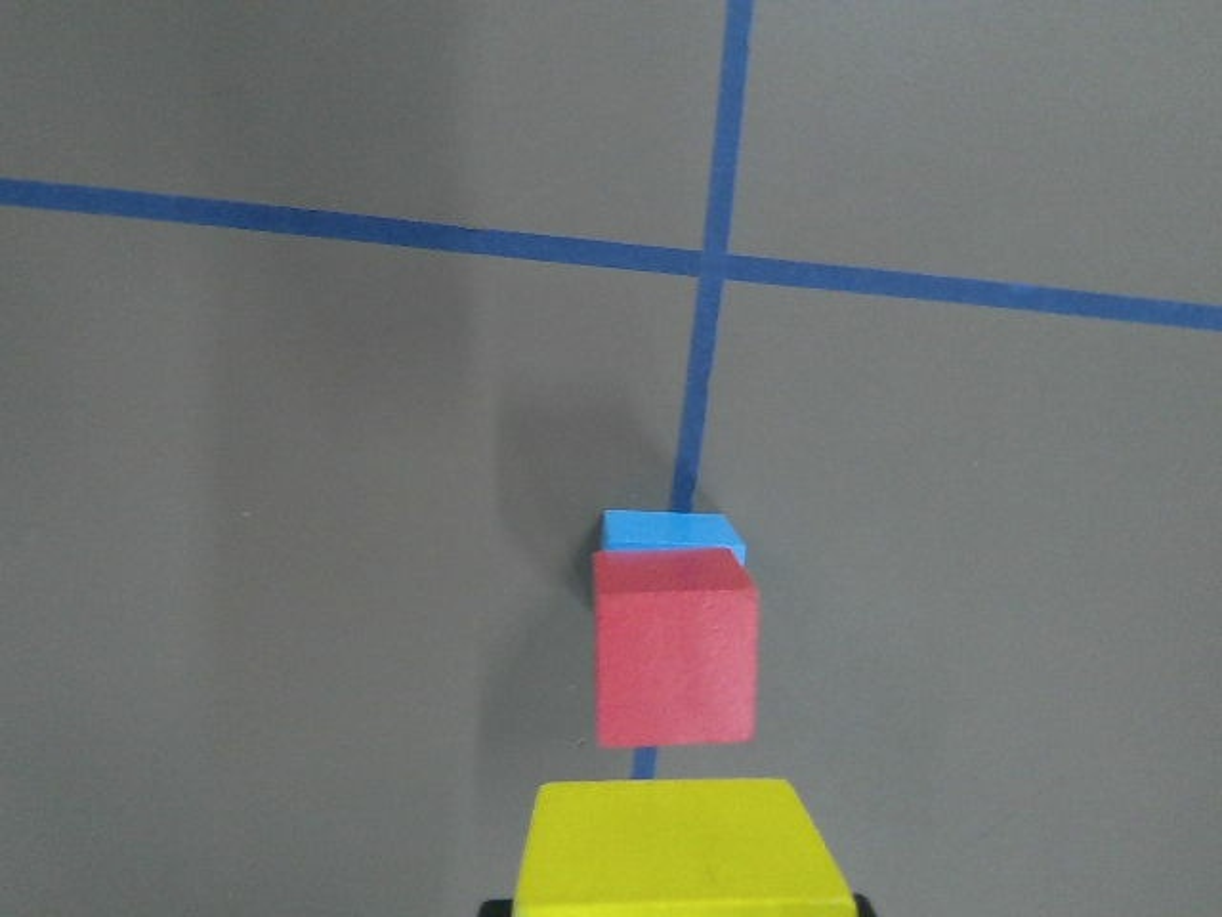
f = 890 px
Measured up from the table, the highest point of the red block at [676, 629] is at 4.0 in.
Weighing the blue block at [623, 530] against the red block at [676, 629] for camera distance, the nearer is the red block.
